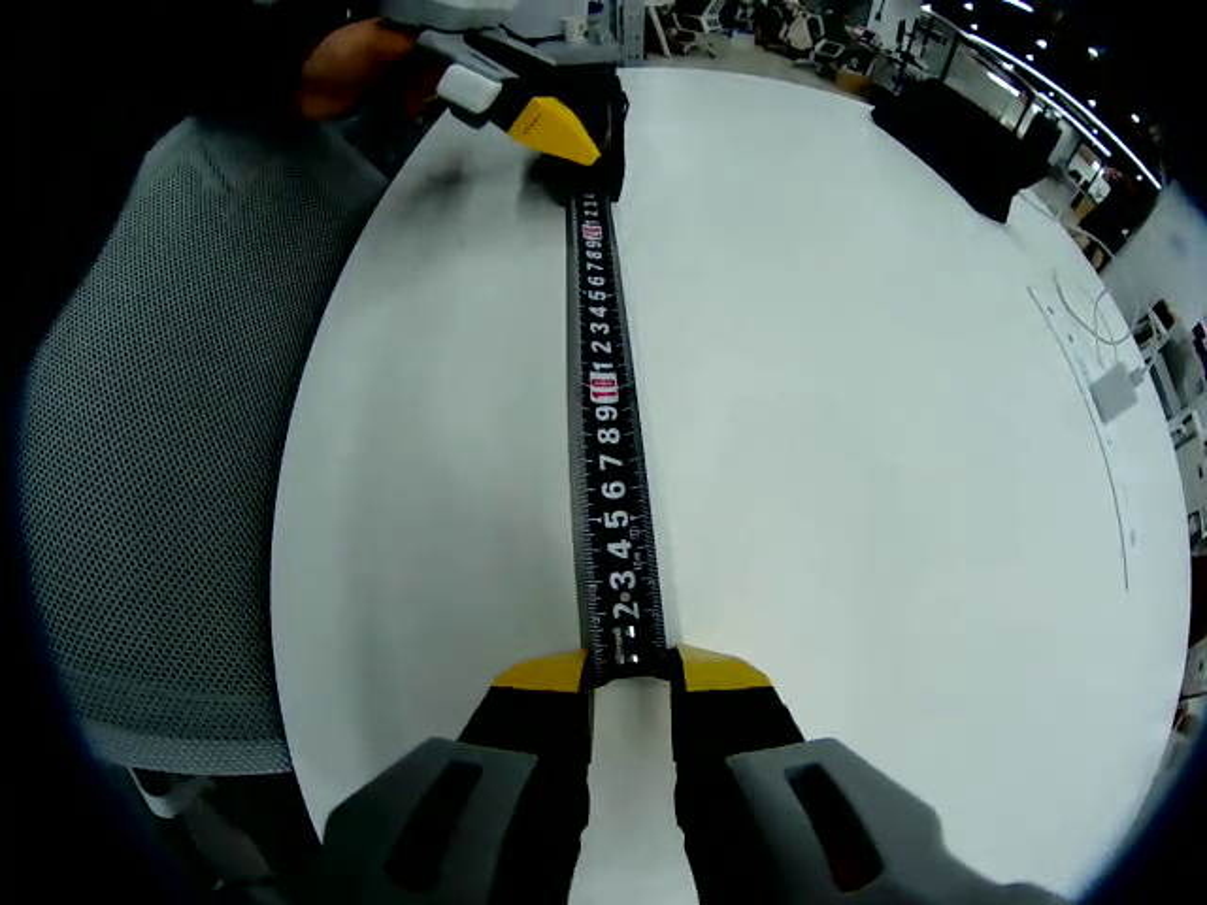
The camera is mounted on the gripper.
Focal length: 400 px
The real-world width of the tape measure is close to 1 in.
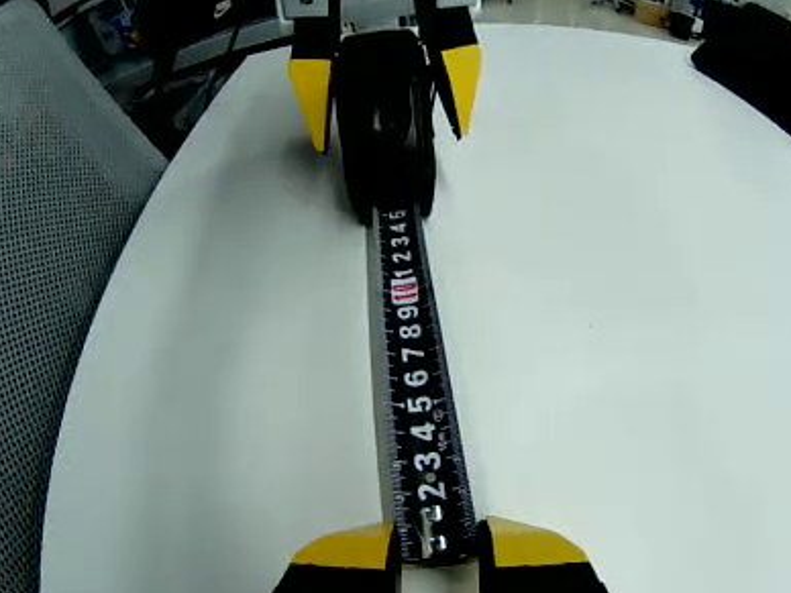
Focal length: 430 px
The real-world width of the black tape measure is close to 1 in.
